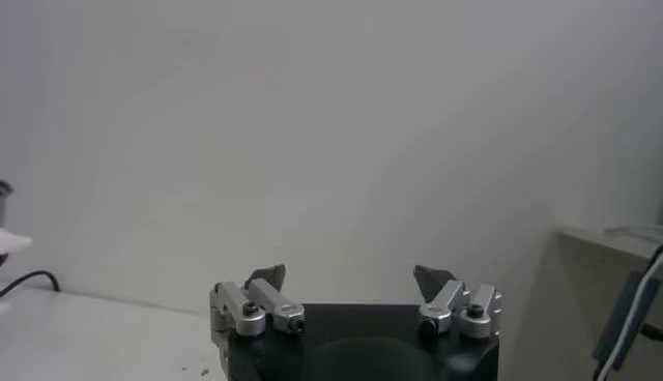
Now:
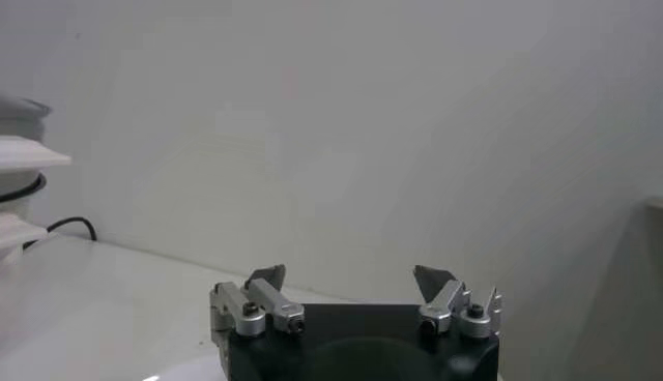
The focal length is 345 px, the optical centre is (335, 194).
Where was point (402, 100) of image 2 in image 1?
[344, 149]
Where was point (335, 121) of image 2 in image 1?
[285, 169]
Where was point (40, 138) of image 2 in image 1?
[3, 220]
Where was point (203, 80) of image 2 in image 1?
[162, 135]
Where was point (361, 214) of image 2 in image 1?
[313, 252]
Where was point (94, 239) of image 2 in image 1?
[57, 290]
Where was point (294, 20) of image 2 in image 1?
[244, 80]
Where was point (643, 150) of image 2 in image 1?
[552, 185]
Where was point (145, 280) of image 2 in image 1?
[109, 328]
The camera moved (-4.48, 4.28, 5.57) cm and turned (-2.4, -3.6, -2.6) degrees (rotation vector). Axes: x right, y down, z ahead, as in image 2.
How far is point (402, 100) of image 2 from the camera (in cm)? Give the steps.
Same point in image 1: (344, 149)
Lens distortion: small
Without the rotation = (344, 149) rotated by (2.4, 3.6, 2.6) degrees = (368, 135)
Disparity in y = 135 − 100 = 35 px
Pixels from centre = 135 − 194 = -59 px
Depth = (focal length × move down − pixels from centre × move ahead) / disparity = (345 × 4.28 − (-59) × 5.57) / 35 = (1476.6 − (-328.63)) / 35 = 1805.23 / 35 = 51.6 cm
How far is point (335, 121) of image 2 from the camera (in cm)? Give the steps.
Same point in image 1: (285, 169)
Lens distortion: small
Without the rotation = (285, 169) rotated by (2.4, 3.6, 2.6) degrees = (308, 153)
Disparity in y = 153 − 121 = 32 px
Pixels from centre = 153 − 194 = -41 px
Depth = (focal length × move down − pixels from centre × move ahead) / disparity = (345 × 4.28 − (-41) × 5.57) / 32 = (1476.6 − (-228.37)) / 32 = 1704.97 / 32 = 53.3 cm
